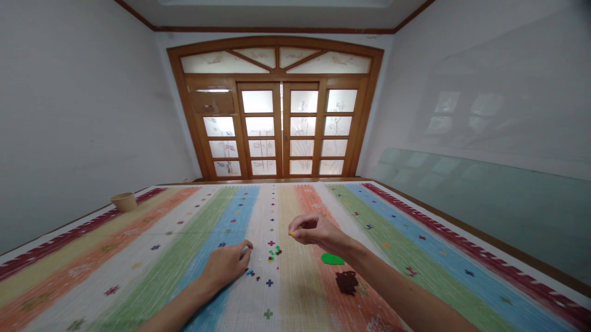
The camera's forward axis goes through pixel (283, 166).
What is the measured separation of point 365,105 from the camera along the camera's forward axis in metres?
2.014

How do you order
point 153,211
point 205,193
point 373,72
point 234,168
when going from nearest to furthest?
point 153,211 → point 205,193 → point 373,72 → point 234,168

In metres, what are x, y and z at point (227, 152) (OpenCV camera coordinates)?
(-0.920, -0.309, 2.381)

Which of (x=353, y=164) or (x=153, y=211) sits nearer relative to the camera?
(x=153, y=211)

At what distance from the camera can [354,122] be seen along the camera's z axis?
219.2cm

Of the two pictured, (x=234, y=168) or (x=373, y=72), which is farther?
(x=234, y=168)

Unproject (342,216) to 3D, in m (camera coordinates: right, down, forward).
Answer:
(0.243, 0.266, 0.581)

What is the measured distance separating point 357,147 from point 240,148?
1.932m

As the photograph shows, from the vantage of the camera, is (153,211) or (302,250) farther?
(153,211)

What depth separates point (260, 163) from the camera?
8.233 ft

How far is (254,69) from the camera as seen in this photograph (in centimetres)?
172.0

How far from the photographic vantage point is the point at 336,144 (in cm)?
237.3

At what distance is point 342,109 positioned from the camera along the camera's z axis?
2049 mm

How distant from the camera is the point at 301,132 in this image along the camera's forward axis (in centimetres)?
224.3

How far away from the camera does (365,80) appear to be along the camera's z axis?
1830mm

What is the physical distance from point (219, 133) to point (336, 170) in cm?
218.2

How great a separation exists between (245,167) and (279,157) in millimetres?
625

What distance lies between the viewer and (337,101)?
78.81 inches

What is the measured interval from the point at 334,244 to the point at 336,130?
2.287 metres

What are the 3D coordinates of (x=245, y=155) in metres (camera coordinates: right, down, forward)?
(-0.607, -0.243, 2.355)

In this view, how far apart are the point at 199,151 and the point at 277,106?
155.0 centimetres

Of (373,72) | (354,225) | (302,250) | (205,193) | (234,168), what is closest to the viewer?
(302,250)

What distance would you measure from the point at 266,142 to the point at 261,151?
0.212m
